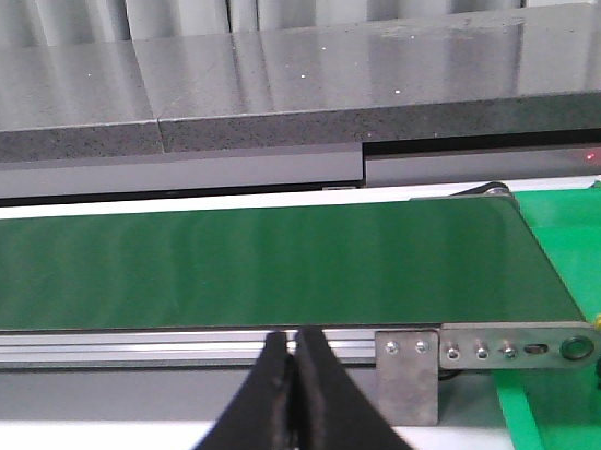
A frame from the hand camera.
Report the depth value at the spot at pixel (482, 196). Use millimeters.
418 millimeters.

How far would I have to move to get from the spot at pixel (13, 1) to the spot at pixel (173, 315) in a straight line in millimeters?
1145 millimeters.

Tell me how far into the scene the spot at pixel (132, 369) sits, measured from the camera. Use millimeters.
381 millimeters.

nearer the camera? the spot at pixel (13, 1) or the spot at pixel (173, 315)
The spot at pixel (173, 315).

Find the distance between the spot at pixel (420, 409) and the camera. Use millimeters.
314 millimeters.

